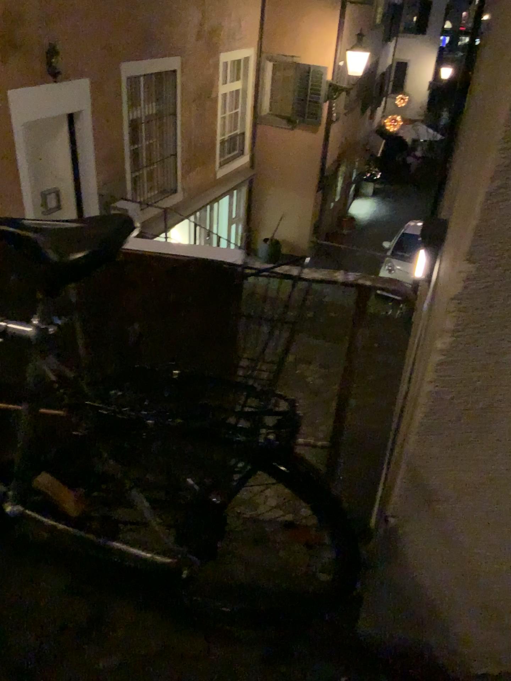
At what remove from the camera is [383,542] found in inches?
47.5

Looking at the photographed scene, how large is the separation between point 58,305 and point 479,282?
864 millimetres

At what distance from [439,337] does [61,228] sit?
0.64m

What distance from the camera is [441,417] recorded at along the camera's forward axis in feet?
3.30

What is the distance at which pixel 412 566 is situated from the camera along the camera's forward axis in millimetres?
1205

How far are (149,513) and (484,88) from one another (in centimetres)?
102

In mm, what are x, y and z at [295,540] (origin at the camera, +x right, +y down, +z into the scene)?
(109, 551, 1505)

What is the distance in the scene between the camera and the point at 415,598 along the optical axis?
1.25m

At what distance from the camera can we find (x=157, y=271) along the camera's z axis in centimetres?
119

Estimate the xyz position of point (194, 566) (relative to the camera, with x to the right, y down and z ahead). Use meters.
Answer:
(-0.16, 0.63, 1.52)

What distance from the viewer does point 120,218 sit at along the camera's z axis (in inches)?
32.4

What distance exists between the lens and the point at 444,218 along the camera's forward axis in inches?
71.9

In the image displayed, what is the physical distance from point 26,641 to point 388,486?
0.94 m

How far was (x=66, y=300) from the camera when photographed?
1.25 metres

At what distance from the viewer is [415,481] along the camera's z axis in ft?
3.59

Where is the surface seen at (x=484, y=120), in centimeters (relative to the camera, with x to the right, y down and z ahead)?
(38, -35, 93)
